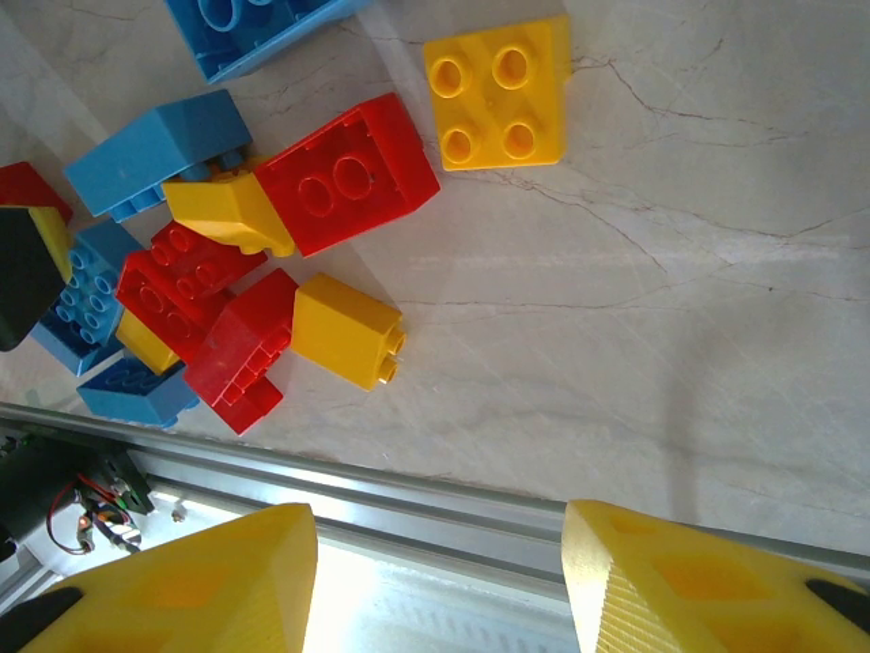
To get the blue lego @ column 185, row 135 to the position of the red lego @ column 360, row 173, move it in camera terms 0.057 metres right, 0.016 metres down and 0.012 metres back.
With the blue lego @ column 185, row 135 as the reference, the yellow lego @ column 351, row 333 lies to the right in the picture.
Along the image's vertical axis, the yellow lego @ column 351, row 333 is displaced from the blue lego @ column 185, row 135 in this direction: down.
